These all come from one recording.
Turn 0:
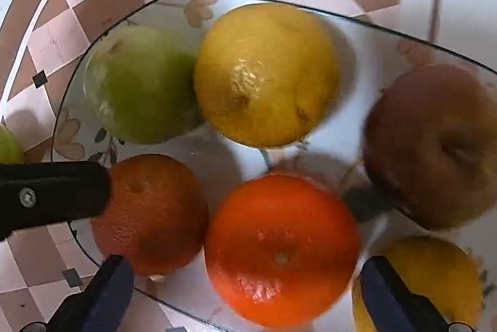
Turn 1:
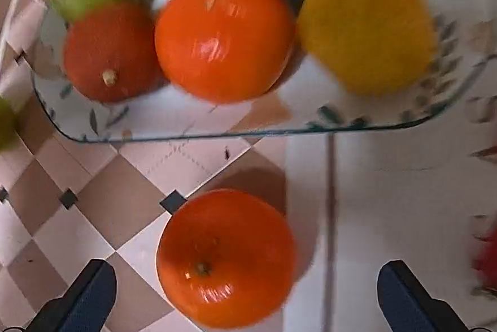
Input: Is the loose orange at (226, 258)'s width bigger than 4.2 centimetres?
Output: Yes.
